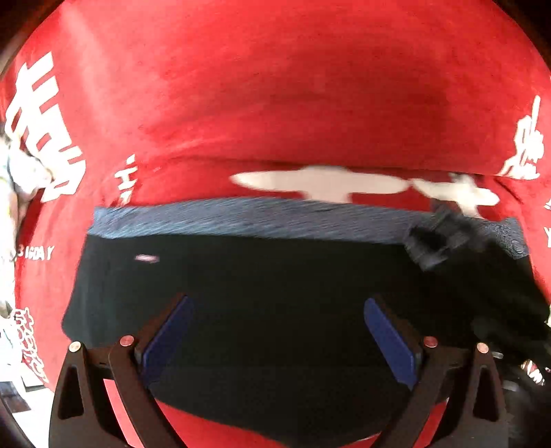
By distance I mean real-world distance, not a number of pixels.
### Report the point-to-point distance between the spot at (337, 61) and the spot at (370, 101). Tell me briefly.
Just about 4.4 centimetres.

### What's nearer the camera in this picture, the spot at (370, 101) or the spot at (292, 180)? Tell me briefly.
The spot at (370, 101) is closer to the camera.

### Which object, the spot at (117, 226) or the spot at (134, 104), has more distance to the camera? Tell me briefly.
The spot at (117, 226) lies farther out.

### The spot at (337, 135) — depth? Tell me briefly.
Approximately 17.4 centimetres.

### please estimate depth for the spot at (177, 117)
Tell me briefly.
17.5 centimetres.

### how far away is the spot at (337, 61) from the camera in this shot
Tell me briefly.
Looks like 11.6 centimetres.

